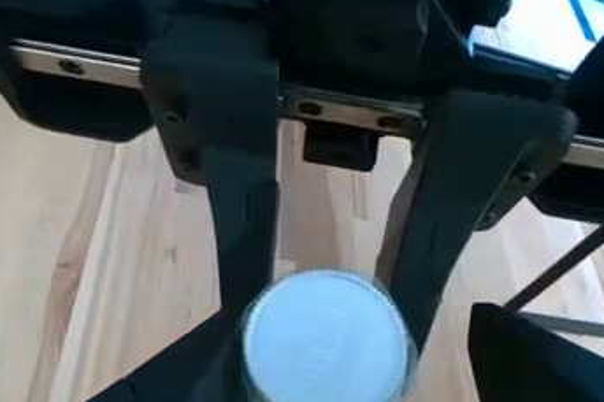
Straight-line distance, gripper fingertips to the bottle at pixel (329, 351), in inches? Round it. My estimate: 1 in.
